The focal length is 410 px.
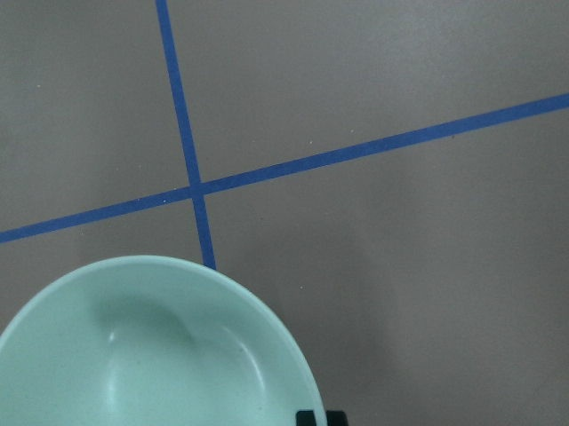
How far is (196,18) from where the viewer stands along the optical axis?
332 mm

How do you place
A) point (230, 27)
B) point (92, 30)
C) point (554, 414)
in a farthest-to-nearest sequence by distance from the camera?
1. point (92, 30)
2. point (230, 27)
3. point (554, 414)

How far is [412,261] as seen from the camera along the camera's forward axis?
0.284 meters

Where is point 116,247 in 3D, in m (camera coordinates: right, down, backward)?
(-0.133, 0.028, -0.326)

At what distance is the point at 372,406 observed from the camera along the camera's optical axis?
11.03 inches

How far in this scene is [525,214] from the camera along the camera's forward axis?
0.896 feet

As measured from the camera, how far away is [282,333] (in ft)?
0.599

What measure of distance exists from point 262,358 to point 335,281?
0.109 m

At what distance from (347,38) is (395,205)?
0.130 metres

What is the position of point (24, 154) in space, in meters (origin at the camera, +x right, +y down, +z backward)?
(-0.224, -0.049, -0.352)

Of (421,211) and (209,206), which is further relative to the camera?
(209,206)

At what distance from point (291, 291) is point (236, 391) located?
0.105 metres

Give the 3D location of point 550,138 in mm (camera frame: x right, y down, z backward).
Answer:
(179, -49, -274)

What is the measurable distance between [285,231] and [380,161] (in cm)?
8.4

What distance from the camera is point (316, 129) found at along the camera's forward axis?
305mm

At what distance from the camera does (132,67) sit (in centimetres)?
33.9

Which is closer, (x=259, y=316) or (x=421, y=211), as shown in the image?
(x=259, y=316)

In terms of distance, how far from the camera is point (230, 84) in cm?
32.1

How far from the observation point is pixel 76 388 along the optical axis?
198 millimetres

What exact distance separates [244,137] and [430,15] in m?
0.162

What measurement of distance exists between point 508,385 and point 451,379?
0.115 feet

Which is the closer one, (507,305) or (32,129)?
(507,305)

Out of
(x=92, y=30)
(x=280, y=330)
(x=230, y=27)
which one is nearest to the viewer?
(x=280, y=330)
